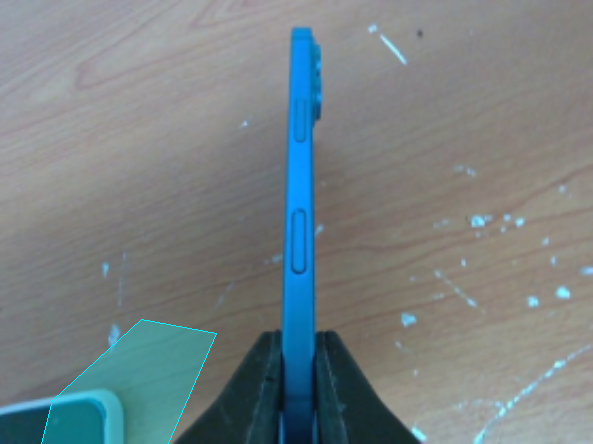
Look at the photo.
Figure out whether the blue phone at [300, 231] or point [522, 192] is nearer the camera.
The blue phone at [300, 231].
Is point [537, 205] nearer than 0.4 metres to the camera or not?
Yes.
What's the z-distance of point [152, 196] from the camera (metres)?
0.210 metres.
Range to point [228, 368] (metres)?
0.174 metres.
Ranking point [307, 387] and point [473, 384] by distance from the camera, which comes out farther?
Point [473, 384].
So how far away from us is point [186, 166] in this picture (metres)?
0.210 metres.
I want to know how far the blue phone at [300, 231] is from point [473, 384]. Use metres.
0.115 metres.
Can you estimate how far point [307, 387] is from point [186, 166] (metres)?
0.163 metres.
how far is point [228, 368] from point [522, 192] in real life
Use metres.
0.161 metres.
